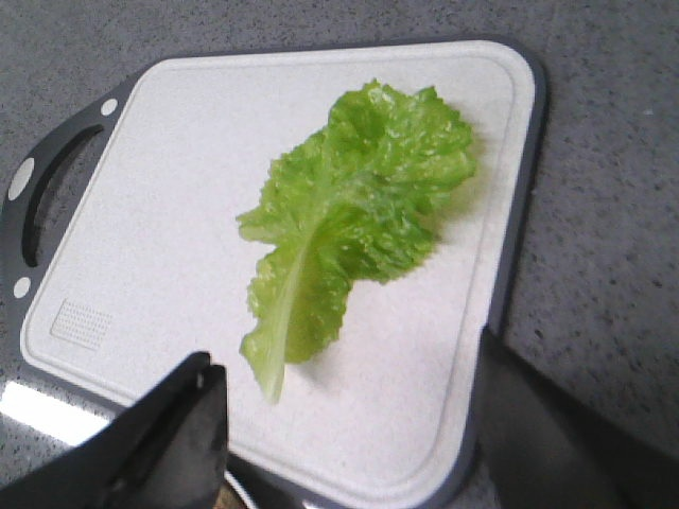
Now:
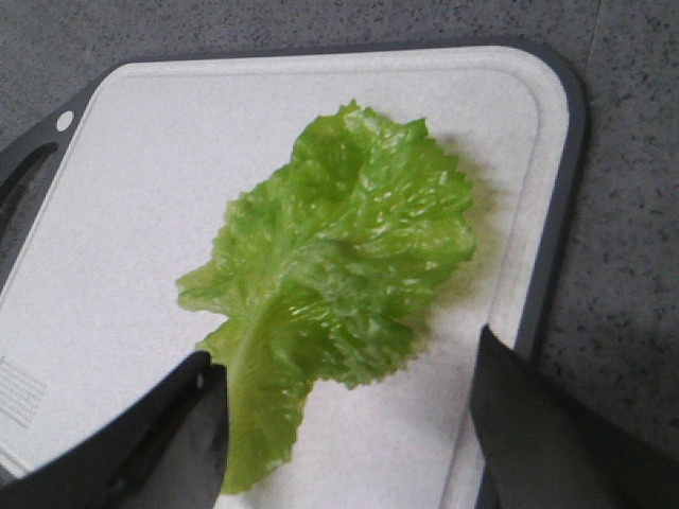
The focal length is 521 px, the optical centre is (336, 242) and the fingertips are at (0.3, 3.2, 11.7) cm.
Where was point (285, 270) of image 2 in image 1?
[331, 199]
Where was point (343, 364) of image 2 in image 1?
[376, 267]
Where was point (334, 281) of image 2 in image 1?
[374, 197]
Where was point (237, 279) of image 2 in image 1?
[287, 213]
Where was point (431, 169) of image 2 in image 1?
[440, 120]
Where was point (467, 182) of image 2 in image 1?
[467, 128]
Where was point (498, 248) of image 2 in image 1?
[488, 178]
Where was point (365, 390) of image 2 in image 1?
[394, 284]
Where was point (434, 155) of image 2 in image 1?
[442, 110]
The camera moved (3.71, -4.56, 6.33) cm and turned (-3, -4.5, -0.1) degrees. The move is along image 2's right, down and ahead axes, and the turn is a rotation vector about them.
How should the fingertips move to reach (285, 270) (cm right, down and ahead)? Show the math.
Same point in image 1: (331, 199)
Lens distortion: small
With the camera's turn undone = (331, 199) rotated by (3, 4.5, 0.1) degrees = (372, 171)
Disparity in y = 171 - 270 = -99 px
Pixels from centre = 171 - 242 = -71 px
Depth = (focal length × move down - pixels from centre × move ahead) / disparity = (521 × (-4.56) - (-71) × 6.33) / (-99) = (-2375.76 - (-449.43)) / (-99) = -1926.33 / (-99) = 19.5 cm
Right of the camera = (x - centre x) × depth / focal length = (285 - 336) × 19.5 / 521 = -1.9 cm
Down from the camera = (y - centre y) × depth / focal length = (270 - 242) × 19.5 / 521 = 1.0 cm
From the fingertips = (right, down, depth) - fingertips = (-1.9, 1.0, 19.5) - (0.3, 3.2, 11.7) = (-2.2, -2.2, 7.8) cm
Between the fingers? no
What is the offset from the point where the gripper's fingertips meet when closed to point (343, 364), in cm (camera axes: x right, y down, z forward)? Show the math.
Same point in image 1: (376, 267)
Lens distortion: small
With the camera's turn undone = (376, 267) rotated by (3, 4.5, 0.1) degrees = (417, 240)
Disparity in y = 240 - 364 = -124 px
Pixels from centre = 240 - 242 = -2 px
Depth = (focal length × move down - pixels from centre × move ahead) / disparity = (521 × (-4.56) - (-2) × 6.33) / (-124) = (-2375.76 - (-12.66)) / (-124) = -2363.1 / (-124) = 19.1 cm
Right of the camera = (x - centre x) × depth / focal length = (343 - 336) × 19.1 / 521 = 0.3 cm
Down from the camera = (y - centre y) × depth / focal length = (364 - 242) × 19.1 / 521 = 4.5 cm
From the fingertips = (right, down, depth) - fingertips = (0.3, 4.5, 19.1) - (0.3, 3.2, 11.7) = (0.0, 1.3, 7.4) cm
Between the fingers? no
